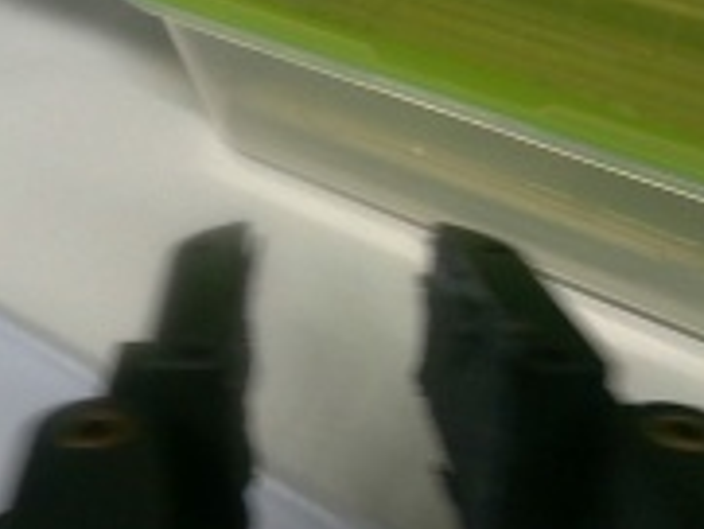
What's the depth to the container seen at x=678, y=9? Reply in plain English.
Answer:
It's 20.6 centimetres away.
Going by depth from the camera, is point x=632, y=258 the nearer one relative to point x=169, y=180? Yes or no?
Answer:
Yes
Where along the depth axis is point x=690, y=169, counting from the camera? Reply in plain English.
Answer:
Maybe 11.7 centimetres.
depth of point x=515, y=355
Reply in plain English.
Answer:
Looks like 8.0 centimetres.
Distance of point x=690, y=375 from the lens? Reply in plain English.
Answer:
Roughly 15.1 centimetres from the viewpoint.
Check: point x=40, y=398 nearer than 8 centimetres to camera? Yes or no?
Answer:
No
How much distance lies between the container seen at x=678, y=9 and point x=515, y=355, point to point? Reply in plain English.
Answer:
Approximately 15.6 centimetres.
